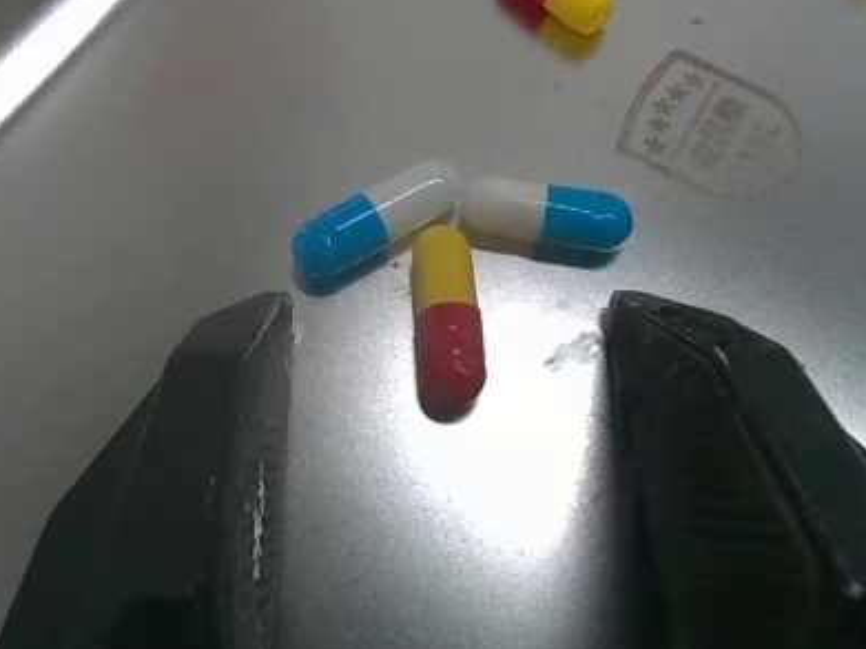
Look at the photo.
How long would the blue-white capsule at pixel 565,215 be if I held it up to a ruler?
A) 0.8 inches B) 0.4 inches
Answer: A
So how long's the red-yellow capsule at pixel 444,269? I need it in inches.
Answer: 0.9 inches
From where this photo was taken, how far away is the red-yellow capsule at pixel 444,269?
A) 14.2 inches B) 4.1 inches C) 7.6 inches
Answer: B
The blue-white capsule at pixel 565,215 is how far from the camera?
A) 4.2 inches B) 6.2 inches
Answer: A
